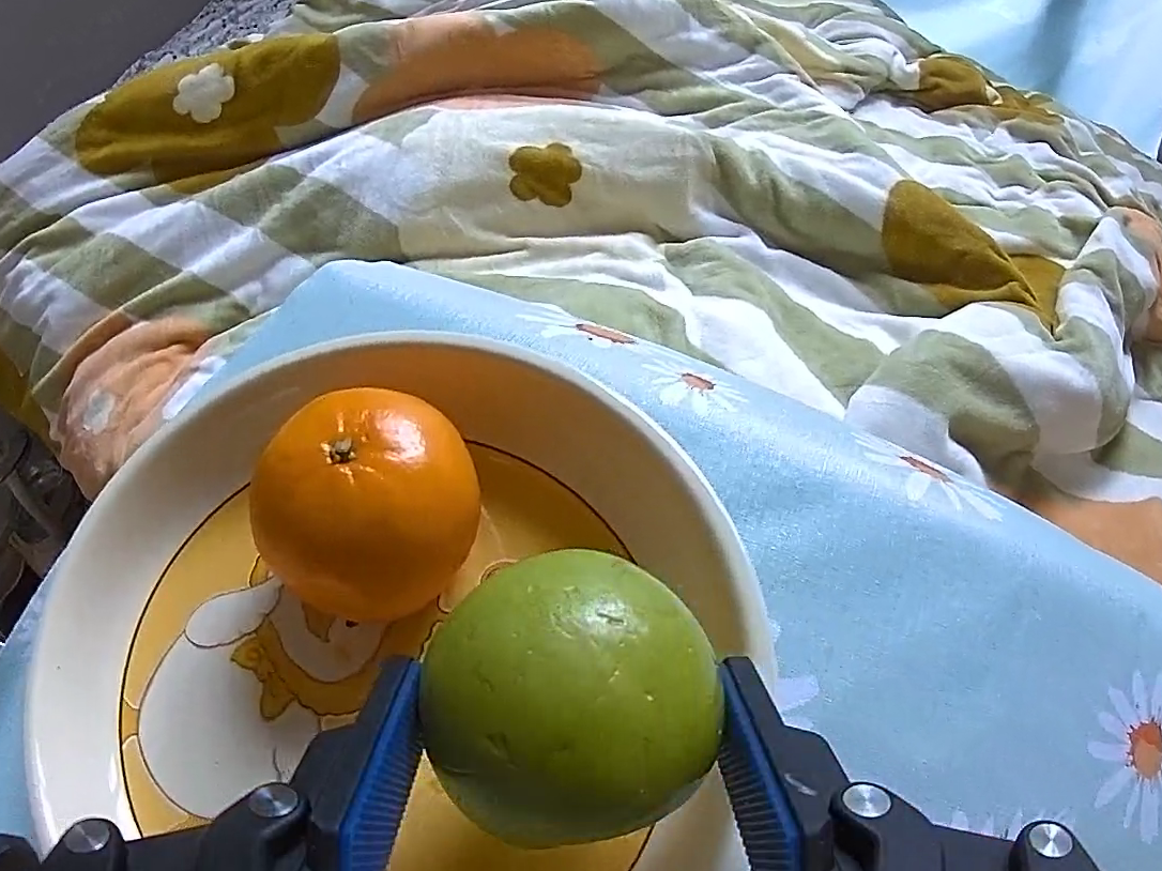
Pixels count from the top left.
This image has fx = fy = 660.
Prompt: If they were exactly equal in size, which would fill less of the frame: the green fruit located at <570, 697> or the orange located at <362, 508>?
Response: the orange

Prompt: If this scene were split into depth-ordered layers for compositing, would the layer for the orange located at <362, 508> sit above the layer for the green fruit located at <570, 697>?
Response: no

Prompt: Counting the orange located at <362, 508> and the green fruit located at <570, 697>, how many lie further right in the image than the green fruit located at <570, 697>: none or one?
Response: none

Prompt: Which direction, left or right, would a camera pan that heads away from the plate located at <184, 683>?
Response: right

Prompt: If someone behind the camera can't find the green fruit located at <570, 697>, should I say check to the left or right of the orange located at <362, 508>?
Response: right

